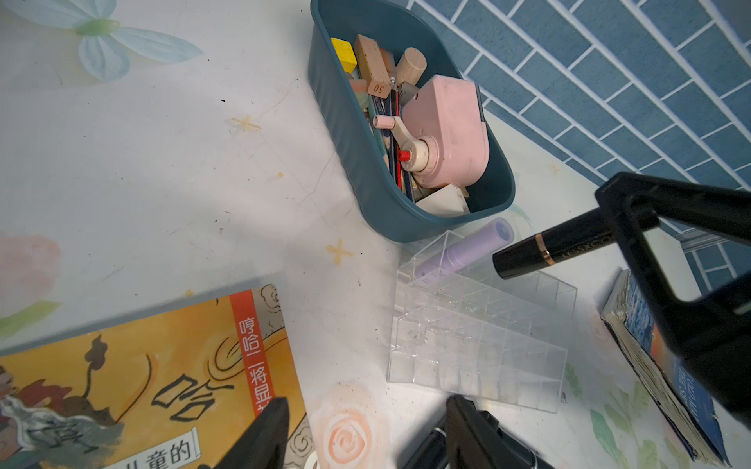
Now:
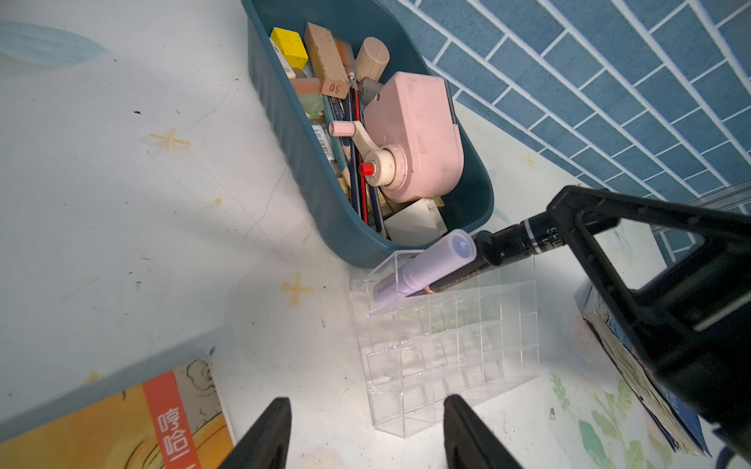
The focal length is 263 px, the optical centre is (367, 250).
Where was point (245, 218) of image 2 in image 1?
[300, 190]
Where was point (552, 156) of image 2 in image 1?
[577, 166]
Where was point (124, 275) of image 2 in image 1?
[211, 221]
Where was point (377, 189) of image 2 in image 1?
[410, 175]
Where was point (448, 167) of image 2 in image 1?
[475, 158]
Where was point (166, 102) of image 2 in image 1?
[244, 94]
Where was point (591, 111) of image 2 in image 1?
[618, 124]
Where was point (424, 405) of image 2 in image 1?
[446, 367]
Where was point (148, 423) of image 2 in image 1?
[232, 325]
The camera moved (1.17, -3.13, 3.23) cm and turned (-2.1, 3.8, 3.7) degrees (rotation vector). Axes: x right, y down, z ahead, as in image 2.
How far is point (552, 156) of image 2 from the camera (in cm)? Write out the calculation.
In image 1: (577, 166)
Lens distortion: small
With the camera's turn undone = (577, 166) rotated by (2.1, -3.8, -3.7) degrees = (546, 147)
Disparity in y = 147 - 156 = -9 px, too small to triangulate
Depth by eye ~ 50.3 cm
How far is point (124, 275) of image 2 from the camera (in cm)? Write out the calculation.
In image 1: (211, 221)
Lens distortion: small
With the camera's turn undone = (211, 221) rotated by (2.1, -3.8, -3.7) degrees = (184, 221)
Disparity in x = 184 - 124 = 60 px
Pixels from centre = 184 - 367 = -183 px
Depth = (focal length * move right - pixels from centre * move ahead) / disparity = (263 * 1.17 - (-183) * 3.23) / 60 = (307.71 - (-591.09)) / 60 = 898.8 / 60 = 15.0 cm
